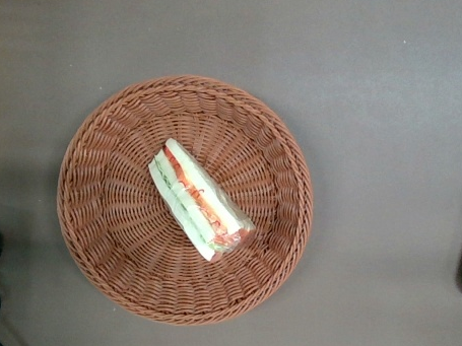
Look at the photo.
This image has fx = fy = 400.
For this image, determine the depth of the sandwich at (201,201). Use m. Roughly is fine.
0.41 m.
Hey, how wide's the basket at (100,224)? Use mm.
291 mm.
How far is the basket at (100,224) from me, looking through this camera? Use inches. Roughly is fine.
19 in.
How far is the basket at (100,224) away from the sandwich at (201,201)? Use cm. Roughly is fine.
16 cm.
